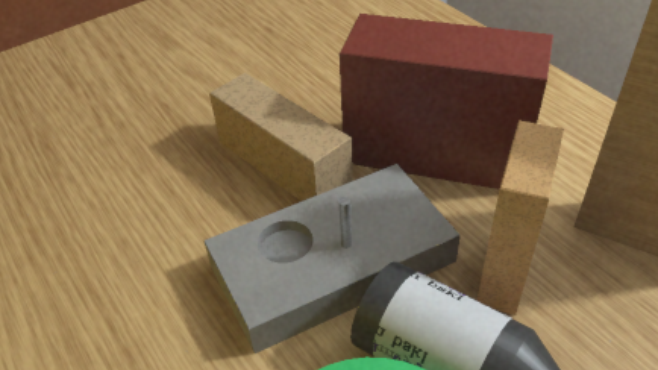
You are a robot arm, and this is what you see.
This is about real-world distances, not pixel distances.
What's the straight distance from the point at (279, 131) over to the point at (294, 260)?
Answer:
0.098 metres.
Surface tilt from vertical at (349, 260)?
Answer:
90°.
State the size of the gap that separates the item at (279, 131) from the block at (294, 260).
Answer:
0.007 metres.
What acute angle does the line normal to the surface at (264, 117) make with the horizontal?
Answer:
89°.
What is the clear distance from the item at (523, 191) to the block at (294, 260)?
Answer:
0.020 metres.
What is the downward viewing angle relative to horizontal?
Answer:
44°.
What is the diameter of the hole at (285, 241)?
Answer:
0.036 metres.
